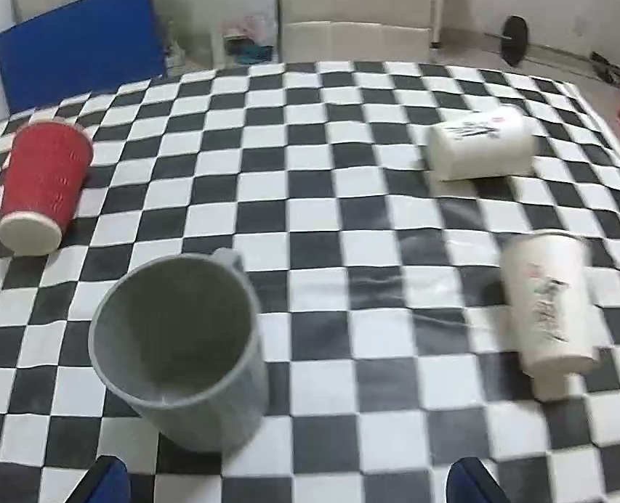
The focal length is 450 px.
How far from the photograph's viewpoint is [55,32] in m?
0.975

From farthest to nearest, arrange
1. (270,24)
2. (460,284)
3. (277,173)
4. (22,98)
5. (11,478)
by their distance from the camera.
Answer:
(270,24)
(22,98)
(277,173)
(460,284)
(11,478)

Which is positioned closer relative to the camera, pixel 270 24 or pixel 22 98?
pixel 22 98

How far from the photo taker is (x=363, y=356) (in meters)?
0.304

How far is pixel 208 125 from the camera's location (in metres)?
0.481

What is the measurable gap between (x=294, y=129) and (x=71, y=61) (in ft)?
3.068

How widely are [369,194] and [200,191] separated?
0.154 metres

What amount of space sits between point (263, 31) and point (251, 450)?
7.056ft

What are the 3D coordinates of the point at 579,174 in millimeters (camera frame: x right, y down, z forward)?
(305, -102, 444)

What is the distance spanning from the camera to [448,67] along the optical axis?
0.577 metres

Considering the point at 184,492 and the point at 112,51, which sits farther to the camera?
the point at 112,51

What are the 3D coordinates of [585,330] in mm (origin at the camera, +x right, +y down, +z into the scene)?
(185, 44, 257)

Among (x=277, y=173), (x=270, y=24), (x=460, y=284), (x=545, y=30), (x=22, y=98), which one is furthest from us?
(x=545, y=30)

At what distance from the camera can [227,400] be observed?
0.667 ft

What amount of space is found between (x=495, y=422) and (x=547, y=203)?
0.244 m

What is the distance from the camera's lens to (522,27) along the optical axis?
2.061 m

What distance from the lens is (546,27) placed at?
220.0 cm

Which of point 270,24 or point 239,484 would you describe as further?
point 270,24

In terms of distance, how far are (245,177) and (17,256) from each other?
0.771 feet

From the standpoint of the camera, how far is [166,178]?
42.5 cm

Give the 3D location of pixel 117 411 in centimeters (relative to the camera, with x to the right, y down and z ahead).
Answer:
(-13.4, 10.7, 27.6)

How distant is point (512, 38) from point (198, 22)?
5.484 feet

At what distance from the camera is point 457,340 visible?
31.2 cm
